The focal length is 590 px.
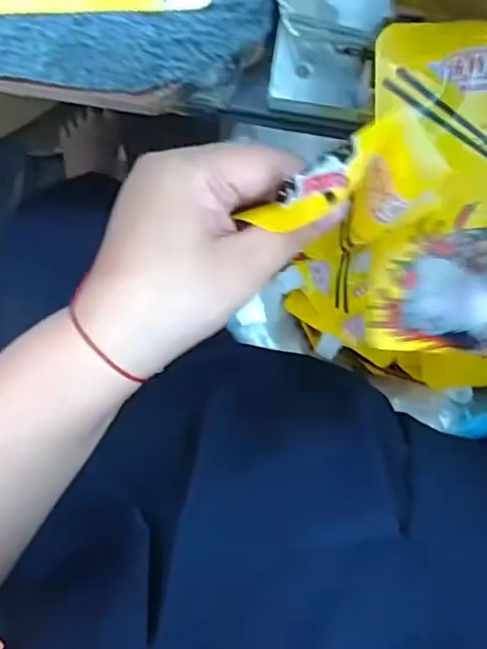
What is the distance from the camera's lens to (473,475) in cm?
40.1

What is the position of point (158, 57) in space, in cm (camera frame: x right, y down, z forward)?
(-4.8, -15.9, 36.5)

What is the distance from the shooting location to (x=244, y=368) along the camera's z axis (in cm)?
44.9

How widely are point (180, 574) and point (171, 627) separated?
29mm

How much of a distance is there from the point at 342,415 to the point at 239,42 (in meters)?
0.25

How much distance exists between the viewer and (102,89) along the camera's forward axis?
36.6 cm

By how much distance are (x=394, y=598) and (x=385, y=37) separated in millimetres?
285

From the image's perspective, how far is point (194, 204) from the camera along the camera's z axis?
10.23 inches

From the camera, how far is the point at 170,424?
398 millimetres

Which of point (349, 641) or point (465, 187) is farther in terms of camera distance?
point (465, 187)

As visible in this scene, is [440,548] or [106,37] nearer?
[440,548]

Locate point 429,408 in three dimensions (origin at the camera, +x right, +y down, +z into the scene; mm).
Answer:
(167, 75, 511)

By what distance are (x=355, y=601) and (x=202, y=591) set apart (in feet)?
0.23

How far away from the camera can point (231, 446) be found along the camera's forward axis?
0.37m

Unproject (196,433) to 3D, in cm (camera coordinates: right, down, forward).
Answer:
(-2.8, 7.0, 38.5)

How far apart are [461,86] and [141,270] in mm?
193

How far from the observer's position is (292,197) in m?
0.27

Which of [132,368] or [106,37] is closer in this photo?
[132,368]

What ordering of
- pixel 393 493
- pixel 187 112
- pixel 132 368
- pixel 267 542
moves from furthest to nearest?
pixel 187 112 > pixel 393 493 > pixel 267 542 > pixel 132 368

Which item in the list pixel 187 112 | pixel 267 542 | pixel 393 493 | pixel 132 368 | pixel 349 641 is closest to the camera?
pixel 349 641

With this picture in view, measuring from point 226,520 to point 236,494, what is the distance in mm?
20

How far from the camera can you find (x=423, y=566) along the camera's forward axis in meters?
0.30

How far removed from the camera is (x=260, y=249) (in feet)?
0.90
